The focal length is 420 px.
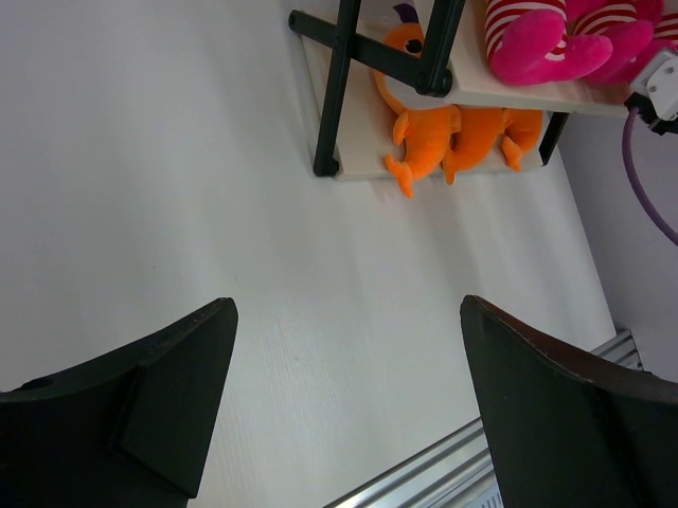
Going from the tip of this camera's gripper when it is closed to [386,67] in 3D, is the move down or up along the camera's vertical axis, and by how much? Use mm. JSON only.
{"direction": "up", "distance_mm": 206}

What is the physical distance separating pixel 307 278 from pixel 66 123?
298mm

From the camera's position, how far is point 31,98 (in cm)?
39.4

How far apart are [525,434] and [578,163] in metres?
0.95

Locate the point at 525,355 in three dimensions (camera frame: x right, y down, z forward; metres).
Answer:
(0.041, 0.023, 0.093)

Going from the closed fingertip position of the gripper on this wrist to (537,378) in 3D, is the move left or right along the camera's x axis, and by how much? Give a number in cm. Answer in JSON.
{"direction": "right", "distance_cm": 4.0}

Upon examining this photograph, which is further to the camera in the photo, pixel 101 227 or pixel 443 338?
pixel 443 338

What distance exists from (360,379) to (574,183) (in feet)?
2.28

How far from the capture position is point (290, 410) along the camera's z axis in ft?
1.51

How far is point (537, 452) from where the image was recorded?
88 mm

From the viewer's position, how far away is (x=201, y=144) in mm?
472

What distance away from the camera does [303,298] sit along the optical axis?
19.59 inches

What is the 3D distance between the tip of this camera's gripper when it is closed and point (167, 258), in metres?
0.34

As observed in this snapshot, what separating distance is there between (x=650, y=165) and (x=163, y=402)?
0.96 metres

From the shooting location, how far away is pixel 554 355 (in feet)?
0.29

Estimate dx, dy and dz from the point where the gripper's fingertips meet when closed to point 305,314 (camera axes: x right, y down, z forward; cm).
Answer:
(-4.7, 5.3, 34.5)

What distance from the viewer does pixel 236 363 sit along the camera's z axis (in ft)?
1.45

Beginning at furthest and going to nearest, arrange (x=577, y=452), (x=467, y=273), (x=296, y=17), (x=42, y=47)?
(x=467, y=273) → (x=296, y=17) → (x=42, y=47) → (x=577, y=452)

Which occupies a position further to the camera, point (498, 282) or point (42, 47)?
point (498, 282)

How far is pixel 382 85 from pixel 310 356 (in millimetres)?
377

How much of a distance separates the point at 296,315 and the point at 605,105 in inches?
17.70

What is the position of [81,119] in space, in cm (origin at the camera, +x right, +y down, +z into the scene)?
(-26.6, -13.7, 41.3)

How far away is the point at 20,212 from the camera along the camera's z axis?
1.219 feet

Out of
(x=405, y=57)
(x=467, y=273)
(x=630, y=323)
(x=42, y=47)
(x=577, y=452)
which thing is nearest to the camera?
(x=577, y=452)

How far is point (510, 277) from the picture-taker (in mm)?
702

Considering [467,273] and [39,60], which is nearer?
[39,60]

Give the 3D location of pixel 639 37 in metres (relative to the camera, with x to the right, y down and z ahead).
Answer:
(0.298, -0.220, 0.414)
